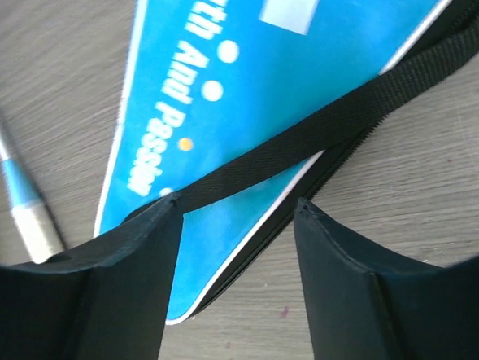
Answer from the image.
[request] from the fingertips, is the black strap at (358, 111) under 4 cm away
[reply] no
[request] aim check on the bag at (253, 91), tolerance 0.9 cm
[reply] no
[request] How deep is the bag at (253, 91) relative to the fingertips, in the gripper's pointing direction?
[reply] Still 6.0 cm.
